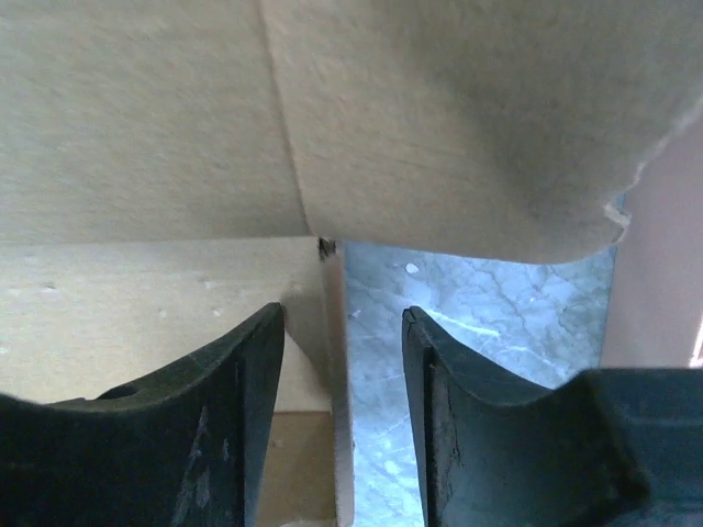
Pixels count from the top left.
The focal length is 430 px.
Camera-to-spot at x=294, y=393 range?
(a) 163mm
(b) 277mm
(a)
Is the spot at x=666, y=467 nearer to the camera than the spot at x=662, y=310, or the other way round?
(a) the spot at x=662, y=310
(b) the spot at x=666, y=467
(b)
Determine whether the spot at x=154, y=380 is positioned at a distance of less than 40mm from the camera.
(a) Yes
(b) No
(b)
Tell me the distance from the viewpoint to the spot at x=395, y=506.
(a) 70mm
(b) 121mm
(c) 209mm
(c)
What's the camera depth reading for the spot at x=371, y=310?
(a) 163mm
(b) 242mm
(a)
I'm checking: the spot at x=310, y=225 further than 200mm from the camera?
(a) No
(b) Yes
(a)
